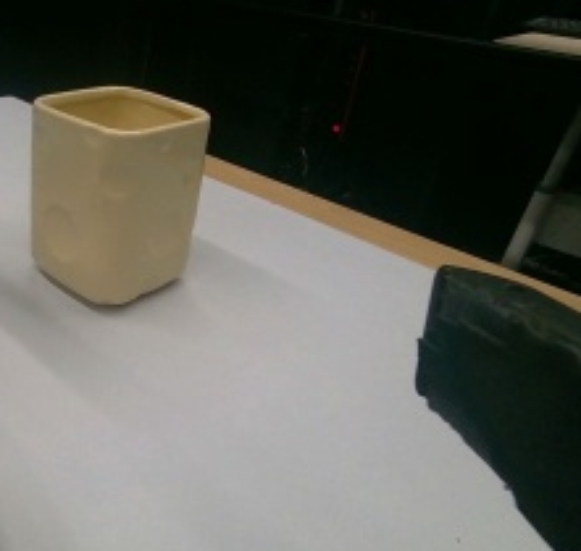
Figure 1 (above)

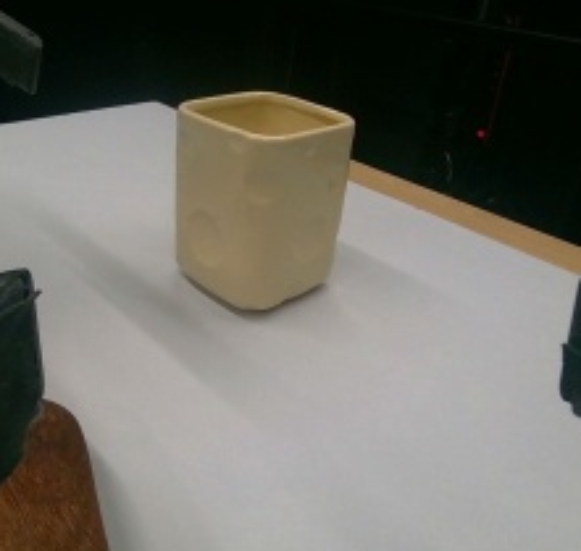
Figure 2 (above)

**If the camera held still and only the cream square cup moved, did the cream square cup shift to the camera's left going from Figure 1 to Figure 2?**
no

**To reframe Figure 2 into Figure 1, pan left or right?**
right

